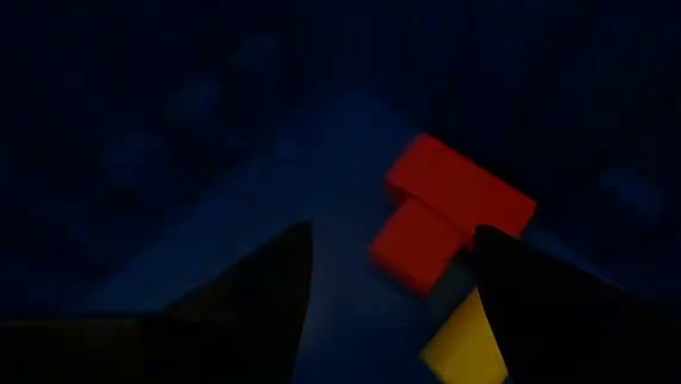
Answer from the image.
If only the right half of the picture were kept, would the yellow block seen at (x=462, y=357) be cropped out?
no
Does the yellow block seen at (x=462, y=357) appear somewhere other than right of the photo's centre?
no
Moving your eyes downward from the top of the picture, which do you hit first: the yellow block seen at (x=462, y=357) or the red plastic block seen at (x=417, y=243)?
the red plastic block
